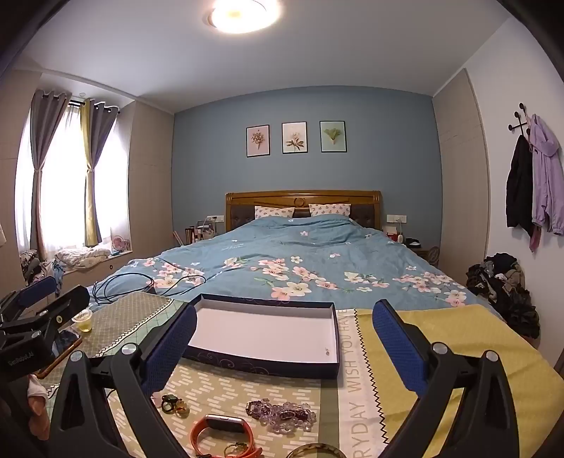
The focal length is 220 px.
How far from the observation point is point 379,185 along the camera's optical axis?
7.399 feet

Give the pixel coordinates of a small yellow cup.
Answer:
[83, 321]

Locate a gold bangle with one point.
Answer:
(315, 451)

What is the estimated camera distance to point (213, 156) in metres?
2.593

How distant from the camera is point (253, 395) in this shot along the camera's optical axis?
228 mm

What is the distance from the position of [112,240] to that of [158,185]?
969 mm

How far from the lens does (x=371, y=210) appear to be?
7.323ft

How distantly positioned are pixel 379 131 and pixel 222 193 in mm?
2103

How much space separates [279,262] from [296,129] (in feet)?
6.491

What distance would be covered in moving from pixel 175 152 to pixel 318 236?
2.445m

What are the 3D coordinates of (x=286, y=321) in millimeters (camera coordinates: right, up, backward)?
(7, -155, -416)

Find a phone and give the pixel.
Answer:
(63, 347)

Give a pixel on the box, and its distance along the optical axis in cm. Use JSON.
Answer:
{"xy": [261, 366], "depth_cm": 26.4}

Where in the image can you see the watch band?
(225, 429)

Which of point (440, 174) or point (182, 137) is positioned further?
point (182, 137)

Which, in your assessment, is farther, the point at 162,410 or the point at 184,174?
the point at 184,174

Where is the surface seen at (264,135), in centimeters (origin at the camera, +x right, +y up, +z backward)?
(-22.8, 132.6, -241.6)

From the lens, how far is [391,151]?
2.144m

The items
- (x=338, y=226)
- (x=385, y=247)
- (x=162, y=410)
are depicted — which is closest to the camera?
(x=162, y=410)

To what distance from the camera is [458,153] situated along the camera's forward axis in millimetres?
1592

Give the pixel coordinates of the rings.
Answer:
(174, 405)

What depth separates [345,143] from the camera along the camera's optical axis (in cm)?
224.3

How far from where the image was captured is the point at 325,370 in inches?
9.88
